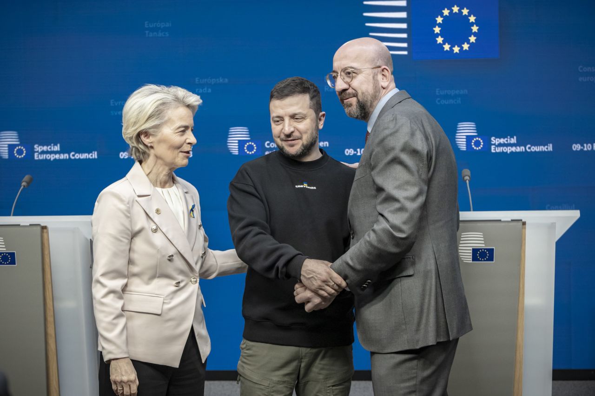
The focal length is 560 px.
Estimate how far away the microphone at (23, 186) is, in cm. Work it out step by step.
Edges: (32, 176), (9, 215)
Actual span across the view ≈ 23.6 cm
Apparent span = √((32 - 9)² + (215 - 176)²) = 45 px
Depth = focal length · actual span / apparent span = 560 · 23.6 / 45 = 293.7 cm
